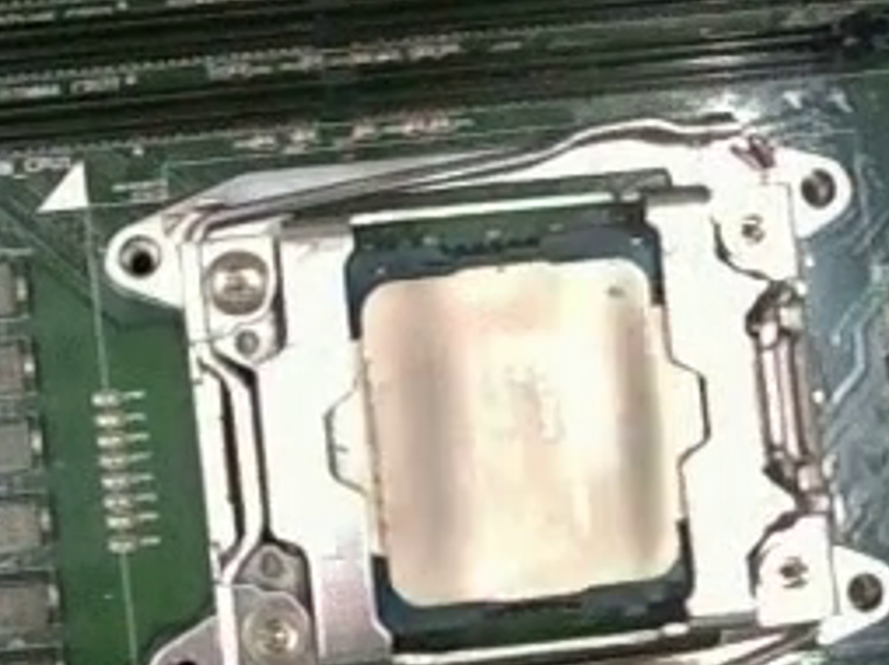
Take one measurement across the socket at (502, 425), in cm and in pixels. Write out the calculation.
Actual size ≈ 8.5 cm
Opposite edges: (196, 457), (815, 393)
Apparent size = sqrt((815 - 196)^2 + (457 - 393)^2) = 622 px
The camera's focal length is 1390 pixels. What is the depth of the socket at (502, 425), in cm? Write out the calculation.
Distance from the camera = focal length * actual size / apparent size = 1390 * 8.5 / 622 = 19.0 cm
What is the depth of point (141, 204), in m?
0.189
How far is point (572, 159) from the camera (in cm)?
19.0
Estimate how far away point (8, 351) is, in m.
0.181
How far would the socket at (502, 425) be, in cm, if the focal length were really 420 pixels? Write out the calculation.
Distance from the camera = focal length * actual size / apparent size = 420 * 8.5 / 622 = 5.7 cm
